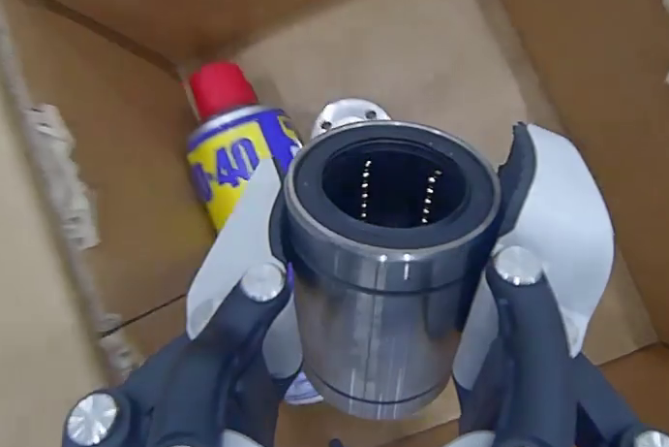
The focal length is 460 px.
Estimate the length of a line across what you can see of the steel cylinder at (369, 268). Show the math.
Actual size ≈ 7.7 cm
Edges: (326, 398), (418, 125)
Size in the image = sqrt((418 - 326)^2 + (398 - 125)^2) = 288 px
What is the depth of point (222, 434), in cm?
6.4
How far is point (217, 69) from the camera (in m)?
0.266
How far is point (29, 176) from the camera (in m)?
0.162
